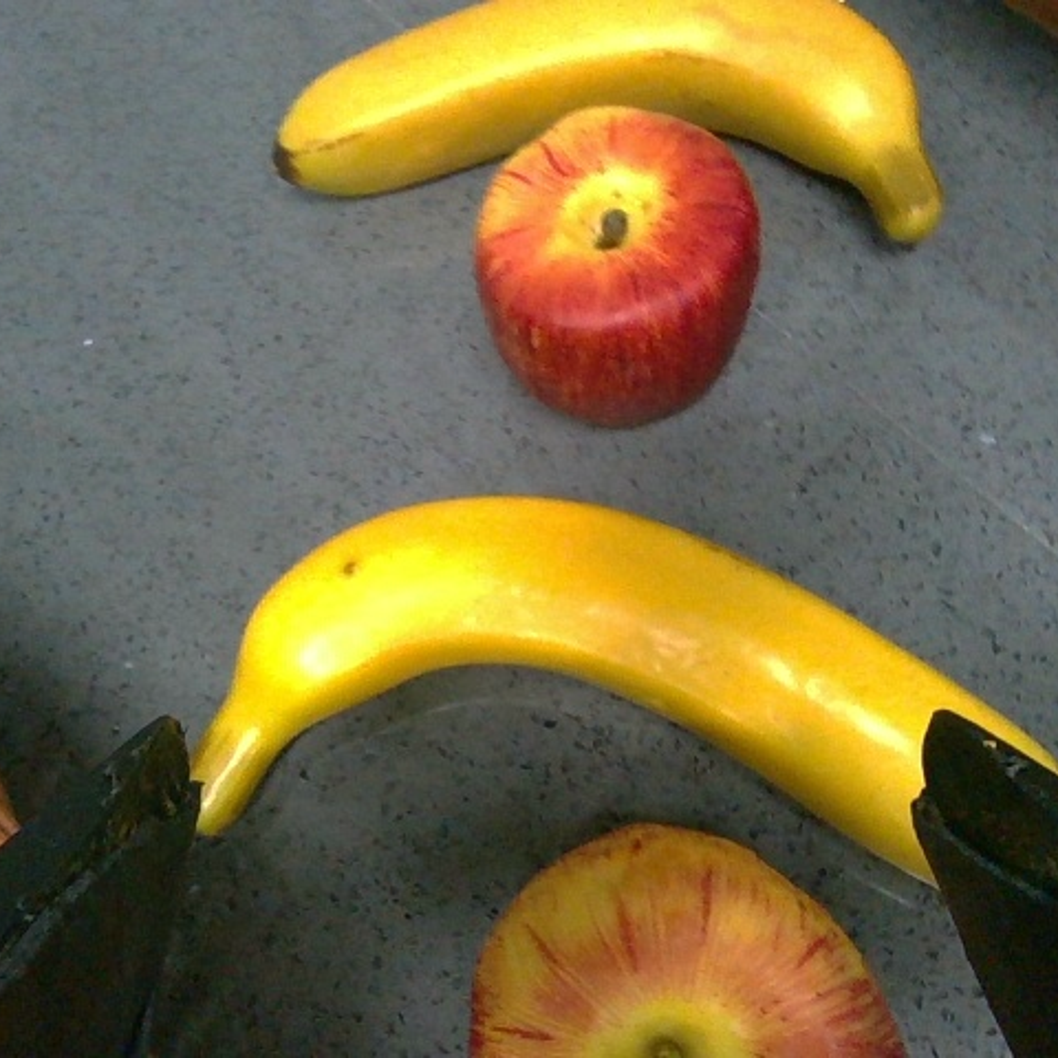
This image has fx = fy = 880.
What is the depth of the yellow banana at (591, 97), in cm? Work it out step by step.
Actual span ≈ 16.9 cm
Edges: (322, 75), (918, 125)
Span in pixels = √((918 − 322)² + (125 − 75)²) = 598 px
Depth = focal length × actual span / span in pixels = 880 × 16.9 / 598 = 24.9 cm
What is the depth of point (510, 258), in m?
0.197
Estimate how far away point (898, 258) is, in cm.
24.6
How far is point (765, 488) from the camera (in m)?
0.226
